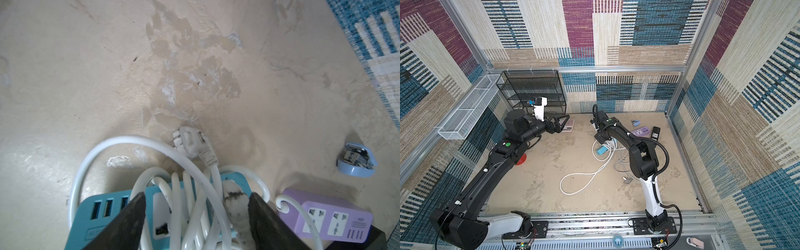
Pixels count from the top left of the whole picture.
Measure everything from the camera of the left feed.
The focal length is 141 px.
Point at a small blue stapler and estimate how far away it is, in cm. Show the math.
Position in the image: (357, 160)
Edge pixels: (352, 175), (361, 144)
Size in the image = sqrt((361 - 352)**2 + (175 - 144)**2) = 32 px
Real size ~ 4.8 cm
Depth = focal length * real size / size in the image = 141 * 4.8 / 32 = 21.1 cm
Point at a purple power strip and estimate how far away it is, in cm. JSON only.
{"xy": [331, 220], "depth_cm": 20.8}
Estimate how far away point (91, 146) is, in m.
0.145
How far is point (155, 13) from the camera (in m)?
0.148
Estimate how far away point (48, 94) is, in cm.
13.2
